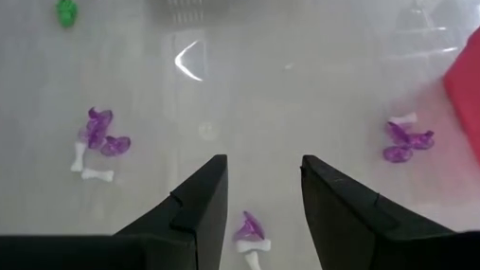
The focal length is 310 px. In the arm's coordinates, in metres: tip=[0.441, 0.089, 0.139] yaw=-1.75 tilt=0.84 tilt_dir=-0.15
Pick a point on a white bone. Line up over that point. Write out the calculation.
White bone: at (251, 258)
Spot straight below the gripper: (262, 229)
Gap right in the picture ≈ -0.010 m
Gap up in the picture ≈ -0.020 m
Picture right, in the arm's axes = (cos(yaw), sin(yaw)) = (cos(-1.75), sin(-1.75)) = (-0.178, -0.984)
Picture up, in the arm's axes = (-sin(yaw), cos(yaw)) = (0.984, -0.178)
Move = gap right × picture right + gap up × picture up = -0.010 × (-0.178, -0.984) + (-0.020) × (0.984, -0.178) = (-0.018, 0.013) m
New position = tip + move = (0.441, 0.089) + (-0.018, 0.013) = (0.423, 0.102) m
Length of the move = √((-0.018)² + 0.013²) = 0.022 m
Lined up already (within 0.02 m)? 0.022 ≥ 0.02, so no
